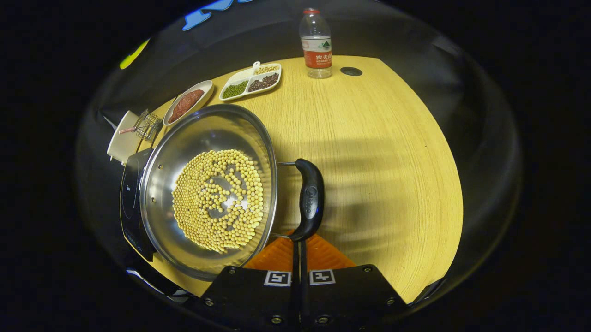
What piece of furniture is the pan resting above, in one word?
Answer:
Table
Estimate the distance between the camera and the beans at (217, 199). In cm, please.
Answer:
approximately 19.6 cm
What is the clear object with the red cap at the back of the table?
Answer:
A plastic bottle
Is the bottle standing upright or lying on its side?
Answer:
Standing upright
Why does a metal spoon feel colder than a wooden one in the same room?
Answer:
Metal conducts heat away from your hand faster than wood does.
